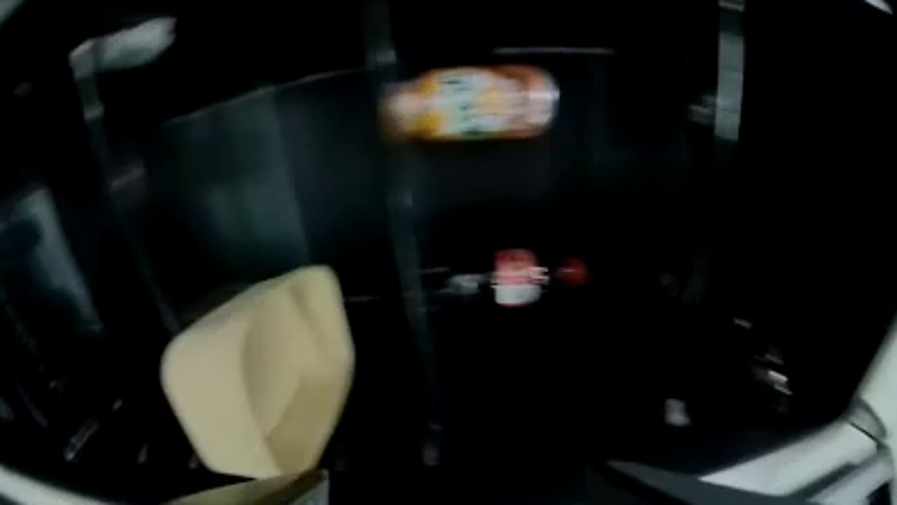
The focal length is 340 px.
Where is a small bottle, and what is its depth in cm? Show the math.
Location: (517, 272)
Edge pixels: (519, 250), (519, 306)
Size in the image = 306 - 250 = 56 px
Physical size ≈ 5.9 cm
Distance = focal length · physical size / size in the image = 340 · 5.9 / 56 = 35.8 cm
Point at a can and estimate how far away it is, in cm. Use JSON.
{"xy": [470, 103], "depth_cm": 27.0}
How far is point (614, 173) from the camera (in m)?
0.323
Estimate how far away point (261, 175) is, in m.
0.353
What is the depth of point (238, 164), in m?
0.344
